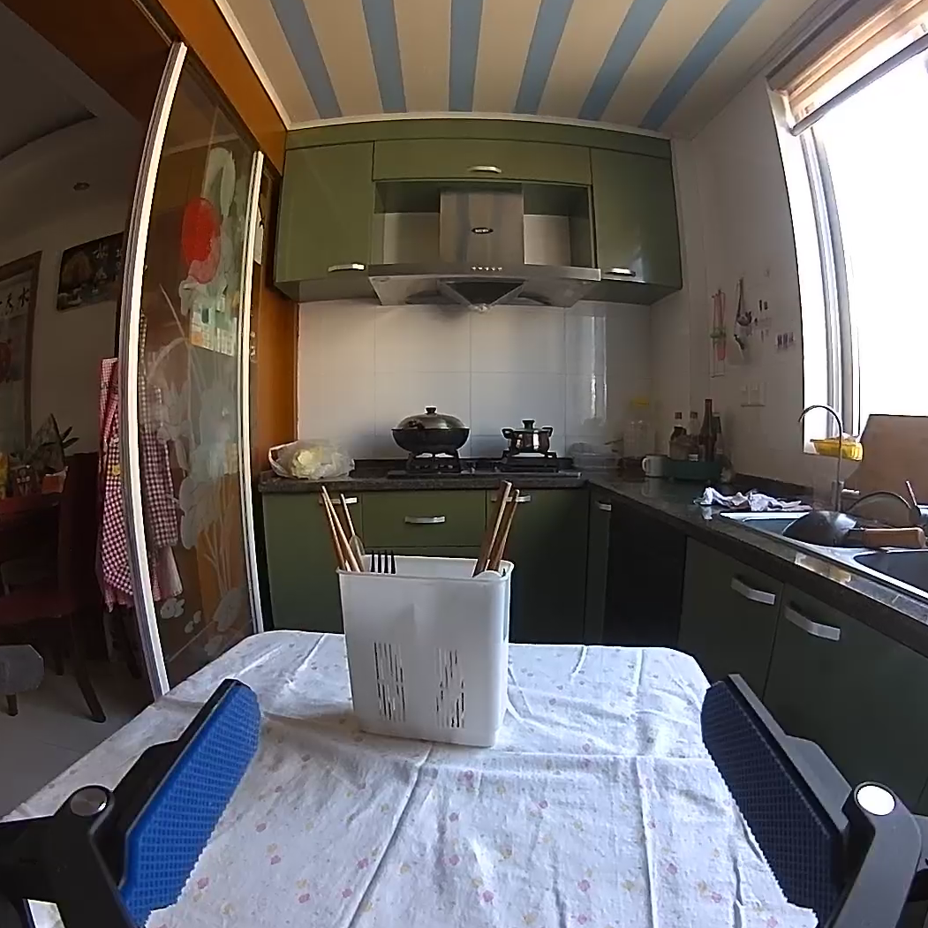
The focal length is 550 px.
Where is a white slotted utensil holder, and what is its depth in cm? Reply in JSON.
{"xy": [426, 650], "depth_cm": 44.7}
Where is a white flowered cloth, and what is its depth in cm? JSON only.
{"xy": [479, 879], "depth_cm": 29.9}
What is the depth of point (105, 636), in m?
2.087
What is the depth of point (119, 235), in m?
2.221
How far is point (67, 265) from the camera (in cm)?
223.0
